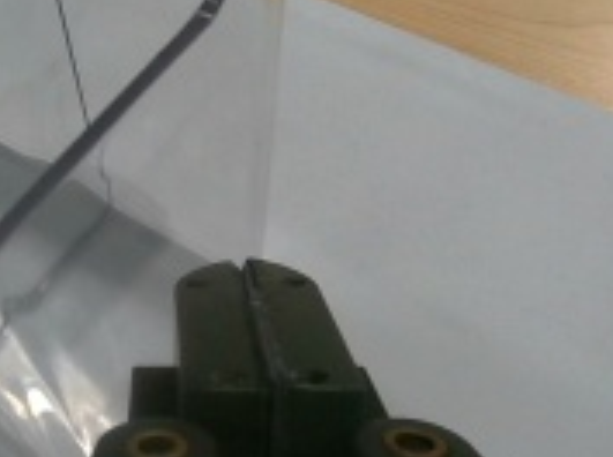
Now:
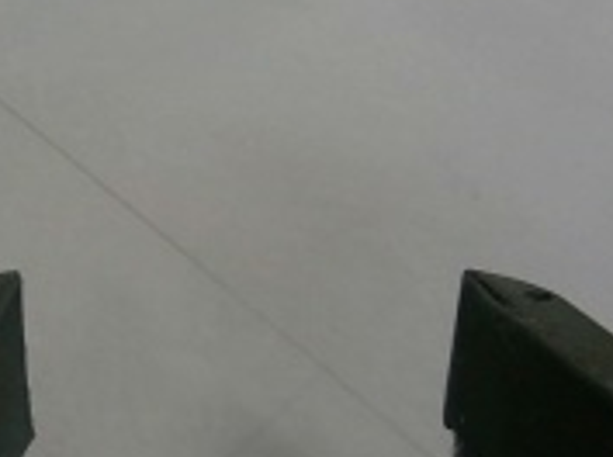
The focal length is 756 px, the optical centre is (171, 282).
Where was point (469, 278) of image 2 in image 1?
on the gripper
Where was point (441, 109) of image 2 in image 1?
out of view
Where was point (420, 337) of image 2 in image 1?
out of view
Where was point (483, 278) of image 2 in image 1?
on the gripper
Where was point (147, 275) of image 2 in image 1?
out of view
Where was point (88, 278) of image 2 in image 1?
out of view
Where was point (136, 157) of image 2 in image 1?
out of view
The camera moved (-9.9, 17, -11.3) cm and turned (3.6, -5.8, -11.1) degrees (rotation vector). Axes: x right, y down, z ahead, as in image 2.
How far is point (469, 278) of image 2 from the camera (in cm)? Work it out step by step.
Match in image 1: it moves with the camera, so can't triangulate
Estimated depth ≈ 9.3 cm
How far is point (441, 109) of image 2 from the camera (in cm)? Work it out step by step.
Match in image 1: out of view, so can't triangulate
Estimated depth ≈ 19.7 cm
